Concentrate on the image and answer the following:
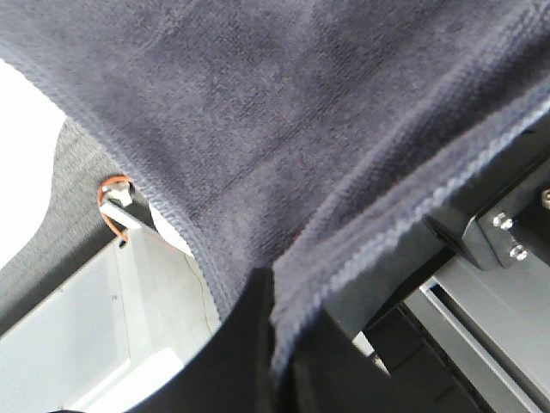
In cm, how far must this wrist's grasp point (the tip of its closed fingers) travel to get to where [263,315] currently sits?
3.1

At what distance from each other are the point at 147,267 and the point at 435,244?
0.73 m

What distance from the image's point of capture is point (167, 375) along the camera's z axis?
2.421 feet

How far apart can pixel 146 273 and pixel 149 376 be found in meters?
0.24

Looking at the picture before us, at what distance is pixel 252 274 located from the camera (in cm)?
11.1

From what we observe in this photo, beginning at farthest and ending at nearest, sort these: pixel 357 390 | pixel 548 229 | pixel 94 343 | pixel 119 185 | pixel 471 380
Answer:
pixel 119 185
pixel 94 343
pixel 471 380
pixel 548 229
pixel 357 390

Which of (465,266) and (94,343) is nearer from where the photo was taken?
(465,266)

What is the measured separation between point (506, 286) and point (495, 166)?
0.12 m

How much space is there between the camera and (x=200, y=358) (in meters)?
0.07

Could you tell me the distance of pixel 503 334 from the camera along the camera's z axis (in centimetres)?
29.5

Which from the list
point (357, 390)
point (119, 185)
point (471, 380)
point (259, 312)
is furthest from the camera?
point (119, 185)

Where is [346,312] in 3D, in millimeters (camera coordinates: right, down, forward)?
(54, 92, 315)

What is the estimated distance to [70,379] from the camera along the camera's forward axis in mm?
770

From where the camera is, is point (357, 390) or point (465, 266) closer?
point (357, 390)

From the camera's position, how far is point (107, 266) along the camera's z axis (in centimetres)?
96.3

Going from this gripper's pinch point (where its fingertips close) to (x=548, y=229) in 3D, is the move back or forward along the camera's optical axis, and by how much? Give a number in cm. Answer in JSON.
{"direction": "forward", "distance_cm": 9.0}

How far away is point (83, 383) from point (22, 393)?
183mm

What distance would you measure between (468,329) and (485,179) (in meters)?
0.16

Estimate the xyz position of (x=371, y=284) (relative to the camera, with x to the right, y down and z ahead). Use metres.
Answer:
(0.074, 0.072, 0.319)

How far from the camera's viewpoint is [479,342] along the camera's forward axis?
0.33m

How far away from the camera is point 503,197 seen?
21.1cm

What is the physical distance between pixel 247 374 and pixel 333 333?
0.071 feet

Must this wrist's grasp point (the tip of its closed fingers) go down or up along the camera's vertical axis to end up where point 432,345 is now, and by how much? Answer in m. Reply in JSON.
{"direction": "down", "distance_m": 0.093}

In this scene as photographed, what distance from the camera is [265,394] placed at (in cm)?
6.3

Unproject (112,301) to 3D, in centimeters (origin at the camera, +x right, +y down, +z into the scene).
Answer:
(-32.4, 22.9, 86.0)

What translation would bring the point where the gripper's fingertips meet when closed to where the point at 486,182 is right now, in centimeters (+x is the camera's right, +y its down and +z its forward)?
(11.2, -3.4, 10.3)
